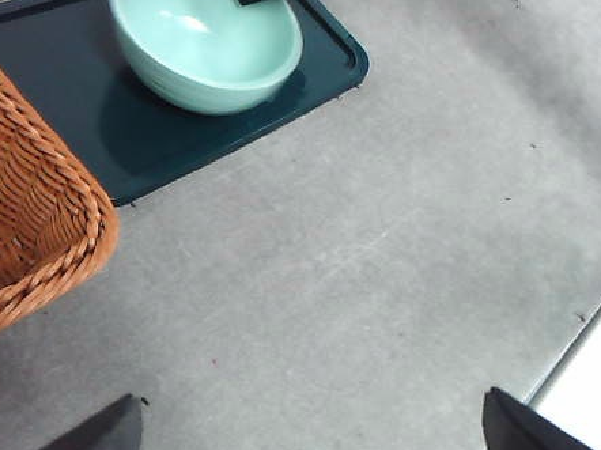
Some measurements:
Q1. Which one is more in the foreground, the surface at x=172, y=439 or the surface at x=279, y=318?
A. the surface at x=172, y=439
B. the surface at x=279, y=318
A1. A.

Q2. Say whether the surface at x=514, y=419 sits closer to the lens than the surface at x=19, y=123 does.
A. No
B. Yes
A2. B.

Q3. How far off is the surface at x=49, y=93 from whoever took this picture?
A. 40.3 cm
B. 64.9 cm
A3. A.

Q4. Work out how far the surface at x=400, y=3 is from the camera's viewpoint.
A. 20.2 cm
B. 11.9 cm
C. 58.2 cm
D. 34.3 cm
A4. C.

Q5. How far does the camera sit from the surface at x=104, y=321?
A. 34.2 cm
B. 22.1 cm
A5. A.

